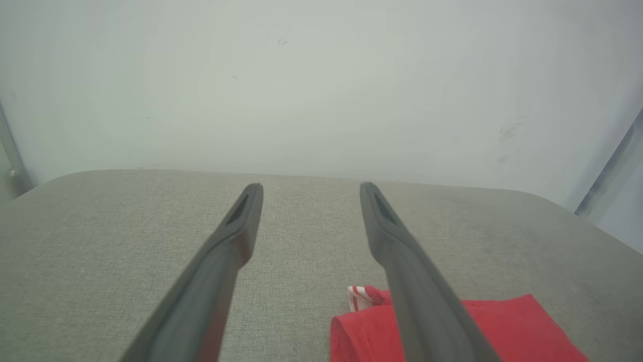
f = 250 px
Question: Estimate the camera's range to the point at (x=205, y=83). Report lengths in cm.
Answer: 59.2 centimetres

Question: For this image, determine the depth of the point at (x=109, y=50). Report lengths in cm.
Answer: 53.2 centimetres

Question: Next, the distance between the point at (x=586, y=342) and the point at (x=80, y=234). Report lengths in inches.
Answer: 23.1 inches

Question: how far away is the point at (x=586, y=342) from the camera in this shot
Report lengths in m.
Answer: 0.243 metres

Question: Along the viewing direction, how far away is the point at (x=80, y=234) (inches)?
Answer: 11.1 inches

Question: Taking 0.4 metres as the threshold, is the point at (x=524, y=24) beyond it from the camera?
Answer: yes

